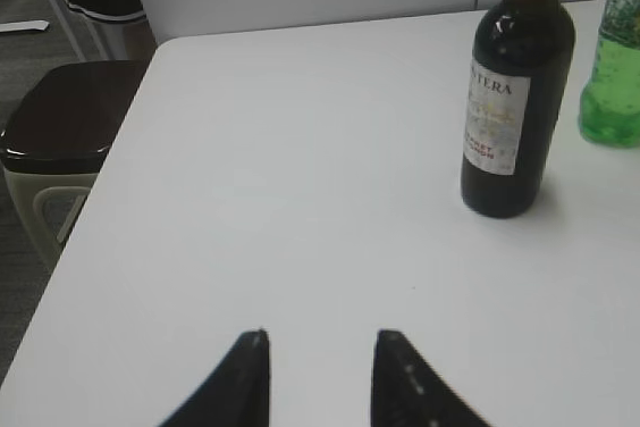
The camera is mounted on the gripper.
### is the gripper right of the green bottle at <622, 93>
no

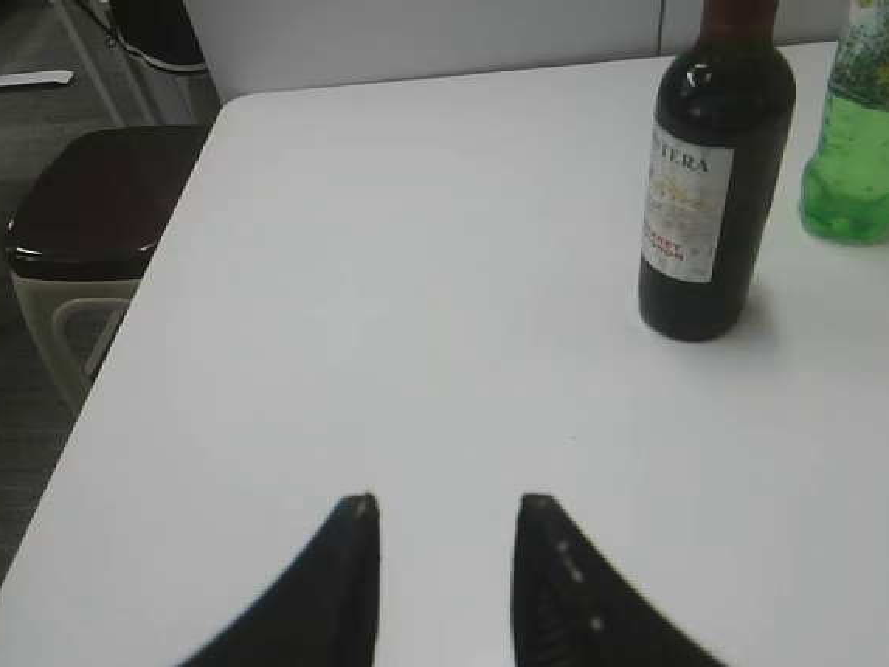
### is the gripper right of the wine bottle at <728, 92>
no

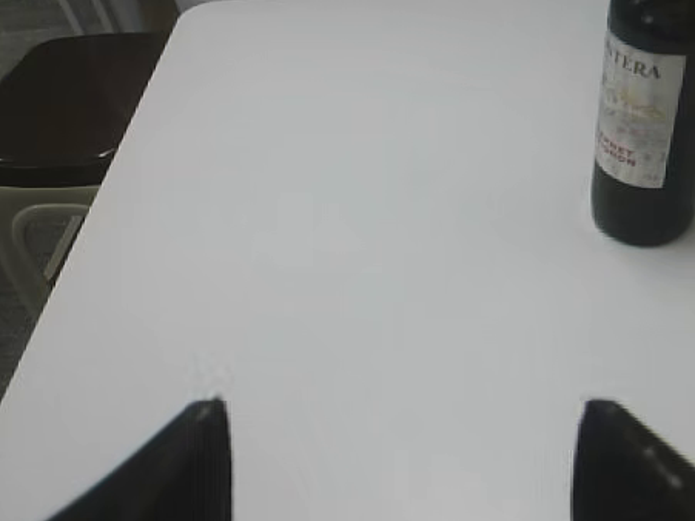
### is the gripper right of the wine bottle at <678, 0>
no

